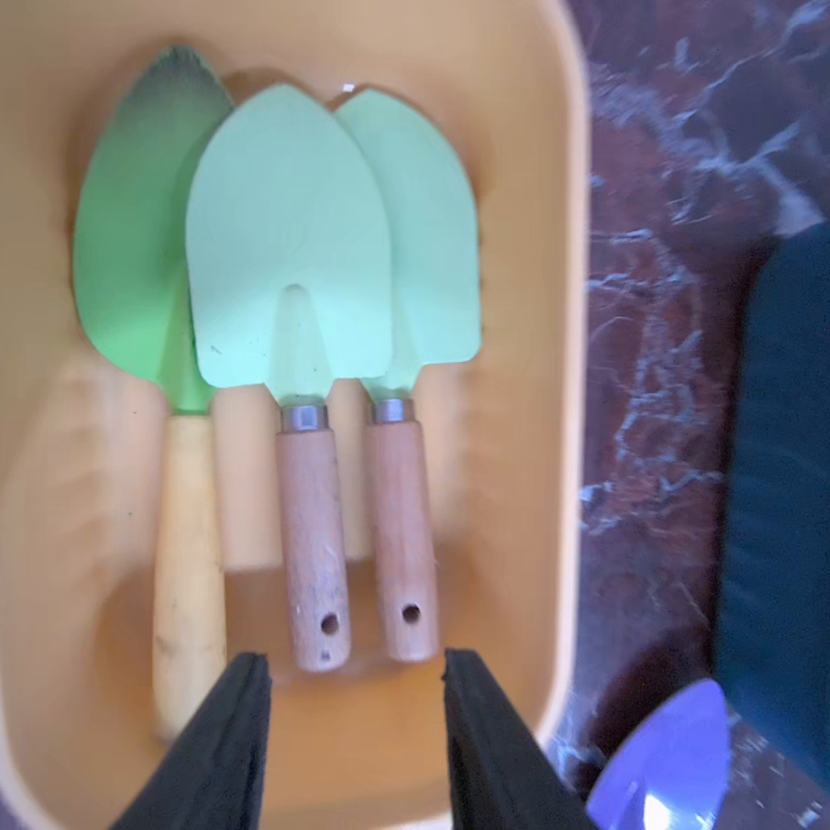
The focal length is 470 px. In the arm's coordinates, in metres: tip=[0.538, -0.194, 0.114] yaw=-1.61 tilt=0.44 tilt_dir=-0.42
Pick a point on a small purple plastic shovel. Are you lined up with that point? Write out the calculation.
Small purple plastic shovel: pixel (659, 788)
Where the gripper would land: (320, 551)
Gap right in the picture: about 0.166 m
Gap up in the picture: about -0.129 m
Picture right, in the arm's axes = (cos(yaw), sin(yaw)) = (cos(-1.61), sin(-1.61)) = (-0.039, -0.999)
Picture up, in the arm's axes = (-sin(yaw), cos(yaw)) = (0.999, -0.039)
Move = gap right * picture right + gap up * picture up = 0.166 * (-0.039, -0.999) + (-0.129) * (0.999, -0.039) = (-0.135, -0.161) m
Target = tip + move = (0.538, -0.194) + (-0.135, -0.161) = (0.403, -0.355) m
Distance to move = sqrt((-0.135)^2 + (-0.161)^2) = 0.210 m
Lined up (within 0.02 m)? 0.210 >= 0.02, so no
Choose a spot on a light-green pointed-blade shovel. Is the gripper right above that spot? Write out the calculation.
Light-green pointed-blade shovel: pixel (286, 211)
Where the gripper would land: (320, 551)
Gap right in the picture: about -0.010 m
Gap up in the picture: about 0.111 m
Picture right, in the arm's axes = (cos(yaw), sin(yaw)) = (cos(-1.61), sin(-1.61)) = (-0.039, -0.999)
Picture up, in the arm's axes = (-sin(yaw), cos(yaw)) = (0.999, -0.039)
Move = gap right * picture right + gap up * picture up = -0.010 * (-0.039, -0.999) + 0.111 * (0.999, -0.039) = (0.111, 0.006) m
Target = tip + move = (0.538, -0.194) + (0.111, 0.006) = (0.649, -0.188) m
Distance to move = sqrt(0.111^2 + 0.006^2) = 0.111 m
Lined up (within 0.02 m)? 0.111 >= 0.02, so no
